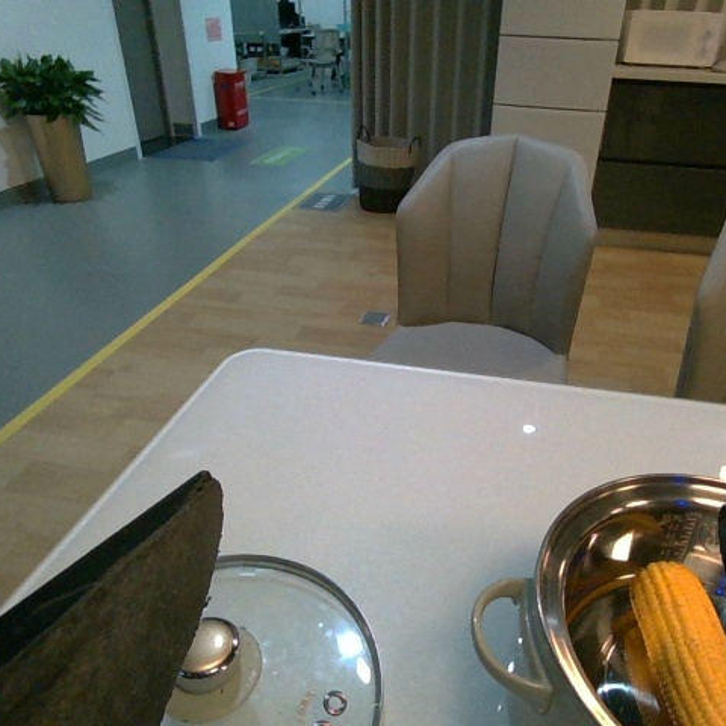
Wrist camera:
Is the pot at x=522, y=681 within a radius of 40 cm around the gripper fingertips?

Yes.

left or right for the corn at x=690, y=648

Right.

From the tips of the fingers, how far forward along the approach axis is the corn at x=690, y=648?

About 0.133 m.

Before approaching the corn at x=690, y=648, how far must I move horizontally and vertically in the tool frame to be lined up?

Right: 0.144 m, down: 0.228 m.

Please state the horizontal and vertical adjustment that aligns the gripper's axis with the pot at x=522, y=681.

Right: 0.052 m, down: 0.249 m.

